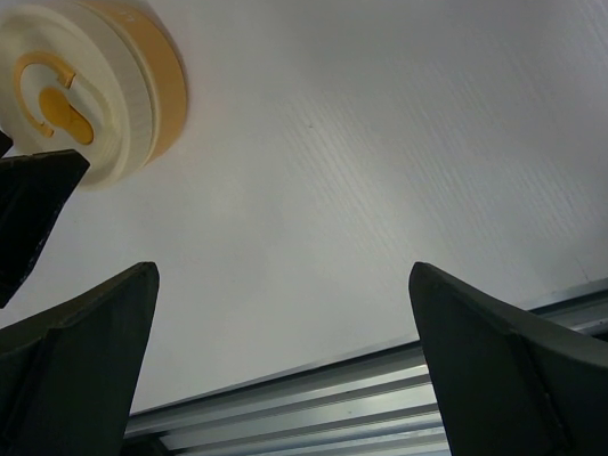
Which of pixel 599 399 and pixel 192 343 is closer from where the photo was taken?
pixel 599 399

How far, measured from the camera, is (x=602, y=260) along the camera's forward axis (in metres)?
0.271

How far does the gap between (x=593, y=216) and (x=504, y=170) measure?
0.184ft

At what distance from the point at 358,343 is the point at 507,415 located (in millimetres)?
280

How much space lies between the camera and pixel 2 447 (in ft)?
0.224

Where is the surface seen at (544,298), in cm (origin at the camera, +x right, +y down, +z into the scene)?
(15.6, 4.5, 29.4)

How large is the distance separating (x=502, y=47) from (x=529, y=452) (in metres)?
0.215

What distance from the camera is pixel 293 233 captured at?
332mm

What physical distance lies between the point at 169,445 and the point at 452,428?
1.663 feet

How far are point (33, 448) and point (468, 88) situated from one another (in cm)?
25.0

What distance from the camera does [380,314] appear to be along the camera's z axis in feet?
1.121

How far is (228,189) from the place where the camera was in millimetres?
332

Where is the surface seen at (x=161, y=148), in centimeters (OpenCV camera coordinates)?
(-9.6, -5.3, 29.6)

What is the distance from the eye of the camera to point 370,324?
350mm

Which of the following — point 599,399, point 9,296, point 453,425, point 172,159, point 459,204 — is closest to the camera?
point 599,399

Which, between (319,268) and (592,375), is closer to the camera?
(592,375)

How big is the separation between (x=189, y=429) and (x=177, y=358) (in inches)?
4.35

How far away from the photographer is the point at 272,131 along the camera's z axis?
299 millimetres

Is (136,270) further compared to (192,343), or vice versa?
(192,343)

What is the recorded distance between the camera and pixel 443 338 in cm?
12.1

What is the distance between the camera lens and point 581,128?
0.791ft

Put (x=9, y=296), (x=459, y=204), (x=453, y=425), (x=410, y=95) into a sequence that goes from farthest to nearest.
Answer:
(x=459, y=204)
(x=410, y=95)
(x=9, y=296)
(x=453, y=425)

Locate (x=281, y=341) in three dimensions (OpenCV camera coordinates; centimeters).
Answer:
(-2.0, 9.8, 39.0)
